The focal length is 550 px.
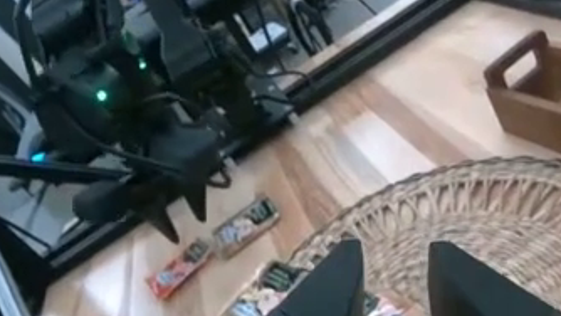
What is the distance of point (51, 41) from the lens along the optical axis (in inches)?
20.44

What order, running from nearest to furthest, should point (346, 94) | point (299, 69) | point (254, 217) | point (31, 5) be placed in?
point (31, 5) < point (254, 217) < point (346, 94) < point (299, 69)

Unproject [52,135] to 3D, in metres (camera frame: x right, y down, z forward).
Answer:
(-0.191, -0.019, 0.486)

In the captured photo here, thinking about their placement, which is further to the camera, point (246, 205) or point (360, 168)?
point (246, 205)

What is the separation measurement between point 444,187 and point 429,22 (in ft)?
1.208

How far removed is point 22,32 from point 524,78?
46.1cm

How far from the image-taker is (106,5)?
51.6cm

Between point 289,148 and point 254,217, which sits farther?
point 289,148

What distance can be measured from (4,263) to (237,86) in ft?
1.239

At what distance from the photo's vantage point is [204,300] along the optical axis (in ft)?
1.797

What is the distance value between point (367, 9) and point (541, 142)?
336.5 cm

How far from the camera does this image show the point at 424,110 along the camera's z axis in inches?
23.54

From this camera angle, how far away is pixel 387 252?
0.444 metres

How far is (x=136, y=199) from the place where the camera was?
0.554 metres

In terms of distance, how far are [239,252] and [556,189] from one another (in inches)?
12.67

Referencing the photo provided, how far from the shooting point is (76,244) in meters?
0.796

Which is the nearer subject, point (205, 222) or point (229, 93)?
point (205, 222)

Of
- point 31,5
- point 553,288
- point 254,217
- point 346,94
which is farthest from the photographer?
point 346,94

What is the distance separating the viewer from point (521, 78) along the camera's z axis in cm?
47.7

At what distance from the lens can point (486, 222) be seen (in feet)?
1.334

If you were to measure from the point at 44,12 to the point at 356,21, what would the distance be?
3.156 m

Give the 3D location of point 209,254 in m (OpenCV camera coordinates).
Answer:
(-0.076, 0.106, 0.609)

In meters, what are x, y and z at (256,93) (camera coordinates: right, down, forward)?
(-0.033, -0.094, 0.810)
